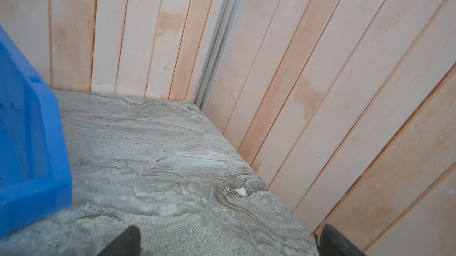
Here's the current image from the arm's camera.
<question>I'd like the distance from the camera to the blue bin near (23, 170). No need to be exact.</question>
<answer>206 mm</answer>
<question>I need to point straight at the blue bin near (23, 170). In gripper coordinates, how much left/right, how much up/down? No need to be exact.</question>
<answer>227 mm left / 43 mm down</answer>
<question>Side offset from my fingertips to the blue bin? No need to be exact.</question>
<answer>227 mm left</answer>
